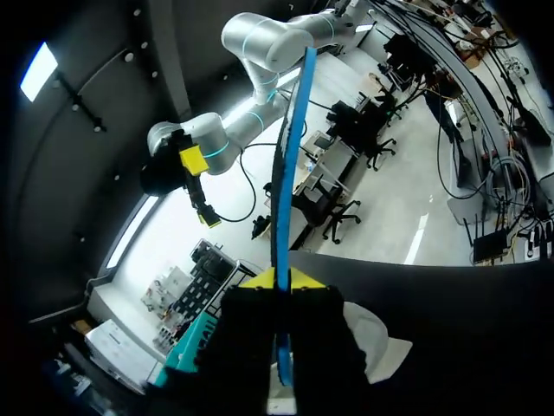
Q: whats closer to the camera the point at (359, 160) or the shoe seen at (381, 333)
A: the shoe seen at (381, 333)
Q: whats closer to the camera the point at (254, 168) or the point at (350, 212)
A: the point at (350, 212)
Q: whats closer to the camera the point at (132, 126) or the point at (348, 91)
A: the point at (132, 126)
